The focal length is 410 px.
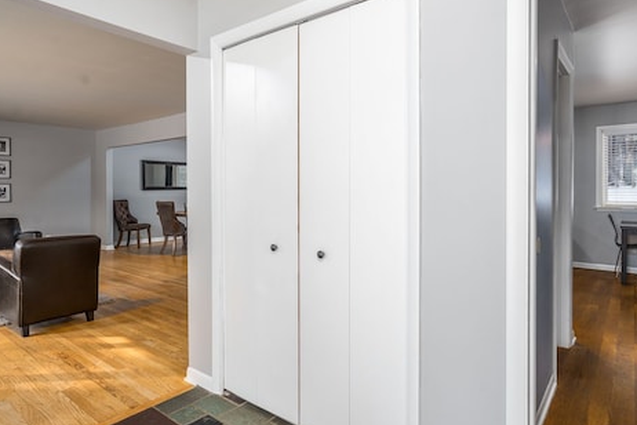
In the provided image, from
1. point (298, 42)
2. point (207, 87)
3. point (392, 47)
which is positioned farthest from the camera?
point (207, 87)

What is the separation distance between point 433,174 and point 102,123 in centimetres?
764

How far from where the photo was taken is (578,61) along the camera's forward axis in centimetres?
400

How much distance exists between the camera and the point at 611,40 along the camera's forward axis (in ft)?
11.2

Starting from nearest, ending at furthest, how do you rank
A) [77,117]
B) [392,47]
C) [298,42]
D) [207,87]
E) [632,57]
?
[392,47] → [298,42] → [207,87] → [632,57] → [77,117]

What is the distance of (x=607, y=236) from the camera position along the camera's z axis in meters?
6.21

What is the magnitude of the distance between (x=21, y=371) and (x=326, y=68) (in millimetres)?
2851

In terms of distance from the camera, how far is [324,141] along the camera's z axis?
1.92 m

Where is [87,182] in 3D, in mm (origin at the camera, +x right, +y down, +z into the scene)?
(-4805, -628, 8503)

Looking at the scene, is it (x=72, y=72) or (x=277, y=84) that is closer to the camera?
(x=277, y=84)

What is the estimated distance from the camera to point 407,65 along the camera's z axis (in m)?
1.62

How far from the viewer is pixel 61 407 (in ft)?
7.75

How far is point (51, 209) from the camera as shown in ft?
26.0

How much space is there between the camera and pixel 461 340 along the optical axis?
1.56 meters

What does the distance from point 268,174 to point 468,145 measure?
105 centimetres

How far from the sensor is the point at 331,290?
1953mm

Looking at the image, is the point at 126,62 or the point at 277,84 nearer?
the point at 277,84

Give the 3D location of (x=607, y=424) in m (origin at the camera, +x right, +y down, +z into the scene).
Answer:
(1.53, 1.12, 2.25)

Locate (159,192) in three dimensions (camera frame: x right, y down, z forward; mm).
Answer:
(-3824, -493, 9840)

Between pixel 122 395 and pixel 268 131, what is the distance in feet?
5.94

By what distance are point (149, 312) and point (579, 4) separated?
175 inches

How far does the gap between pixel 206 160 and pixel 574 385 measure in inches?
107
